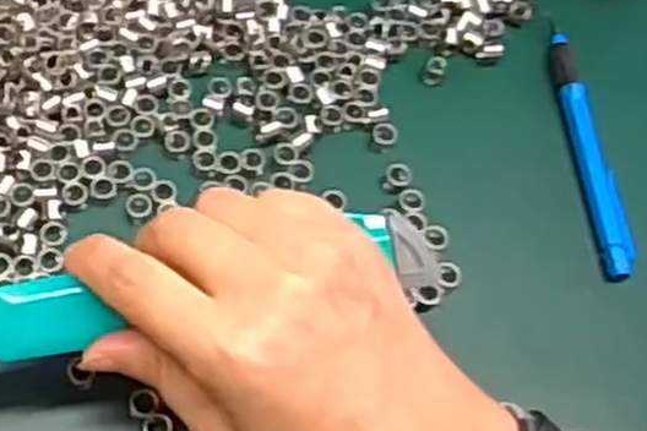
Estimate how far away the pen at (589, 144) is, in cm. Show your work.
Opposite edges: (556, 32), (624, 281)
Physical span parallel to the image plane ~ 11.0 cm
Span in the image = sqrt((624 - 556)**2 + (281 - 32)**2) = 258 px
Focal length ~ 960 px
Depth = focal length * physical span / span in the image = 960 * 11.0 / 258 = 40.9 cm
